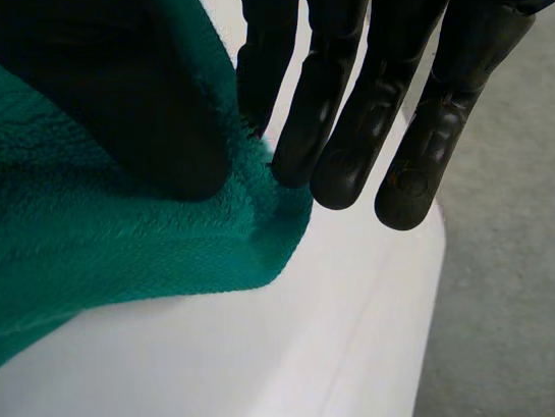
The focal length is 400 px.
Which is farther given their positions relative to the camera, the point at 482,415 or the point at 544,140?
the point at 482,415

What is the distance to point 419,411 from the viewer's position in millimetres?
861

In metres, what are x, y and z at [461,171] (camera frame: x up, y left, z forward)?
(0.055, -0.276, 0.599)

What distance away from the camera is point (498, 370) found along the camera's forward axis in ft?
2.40

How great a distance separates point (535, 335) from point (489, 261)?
0.16 meters

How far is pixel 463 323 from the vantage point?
2.347 feet

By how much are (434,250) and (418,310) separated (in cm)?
13.2

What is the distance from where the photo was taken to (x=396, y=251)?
42.2 cm

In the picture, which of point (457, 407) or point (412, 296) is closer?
point (412, 296)

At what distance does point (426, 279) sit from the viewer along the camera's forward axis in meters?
0.49

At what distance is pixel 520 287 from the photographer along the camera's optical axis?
2.098 ft

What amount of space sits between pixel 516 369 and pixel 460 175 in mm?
391

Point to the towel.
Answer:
(57, 241)

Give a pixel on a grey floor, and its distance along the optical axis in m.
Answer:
(524, 314), 0.658 m

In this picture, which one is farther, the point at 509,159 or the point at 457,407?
the point at 457,407

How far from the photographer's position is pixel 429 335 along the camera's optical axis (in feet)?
2.48

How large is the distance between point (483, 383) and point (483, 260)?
284mm

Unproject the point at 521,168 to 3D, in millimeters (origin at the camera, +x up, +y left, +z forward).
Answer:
(56, -344, 561)

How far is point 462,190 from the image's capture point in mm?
610
